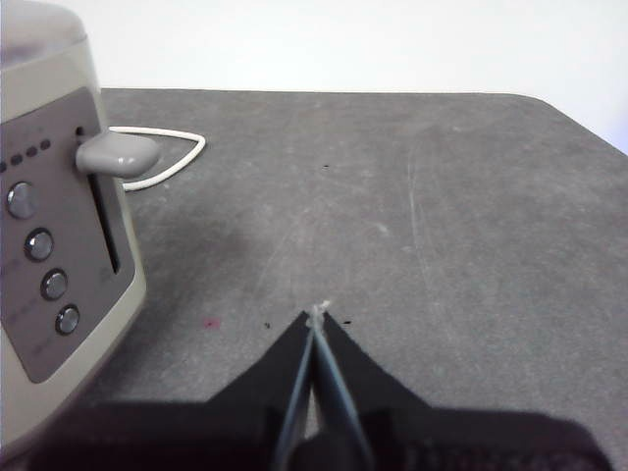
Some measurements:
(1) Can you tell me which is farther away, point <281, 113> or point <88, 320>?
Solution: Between point <281, 113> and point <88, 320>, the more distant from the lens is point <281, 113>.
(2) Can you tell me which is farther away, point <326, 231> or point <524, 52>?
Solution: Between point <326, 231> and point <524, 52>, the more distant from the lens is point <524, 52>.
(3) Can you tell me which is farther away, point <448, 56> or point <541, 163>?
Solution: Between point <448, 56> and point <541, 163>, the more distant from the lens is point <448, 56>.
